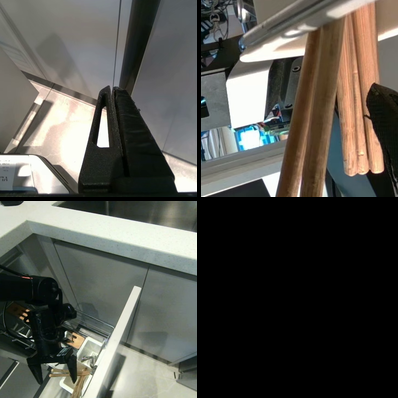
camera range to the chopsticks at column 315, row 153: 9.6 centimeters
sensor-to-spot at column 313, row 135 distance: 9.6 centimeters
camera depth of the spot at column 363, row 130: 15.9 centimeters
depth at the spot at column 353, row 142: 16.0 centimeters
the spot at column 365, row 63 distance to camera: 15.1 centimeters
